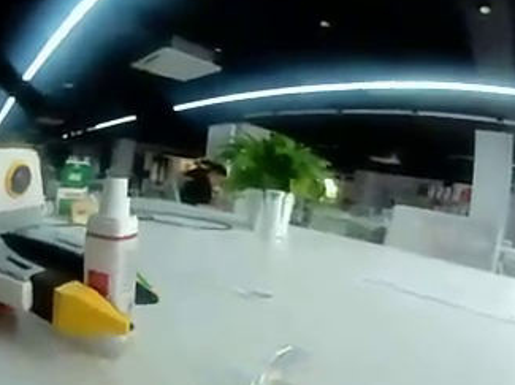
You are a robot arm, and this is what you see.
further back: the bottle at (113, 228) or the potted plant at (271, 165) ... the potted plant
the bottle at (113, 228) max extent ... 7.5 centimeters
